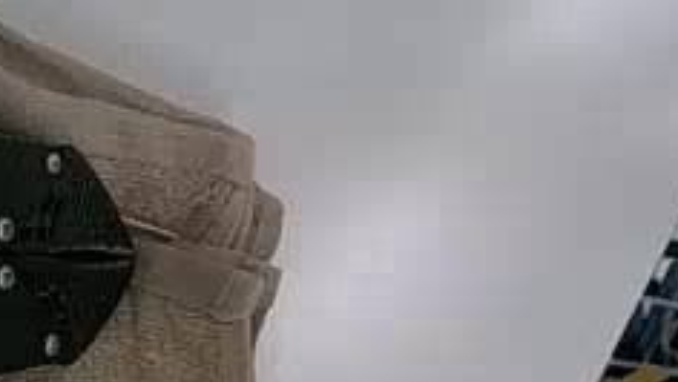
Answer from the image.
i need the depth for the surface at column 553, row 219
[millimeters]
374 millimeters
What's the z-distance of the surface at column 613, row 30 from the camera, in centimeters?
41.8 centimeters
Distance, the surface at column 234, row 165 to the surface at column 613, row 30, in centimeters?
31.3 centimeters
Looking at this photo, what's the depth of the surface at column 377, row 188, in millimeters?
275 millimeters
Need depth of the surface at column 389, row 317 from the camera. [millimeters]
282 millimeters
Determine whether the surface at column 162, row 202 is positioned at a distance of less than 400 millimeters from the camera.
yes
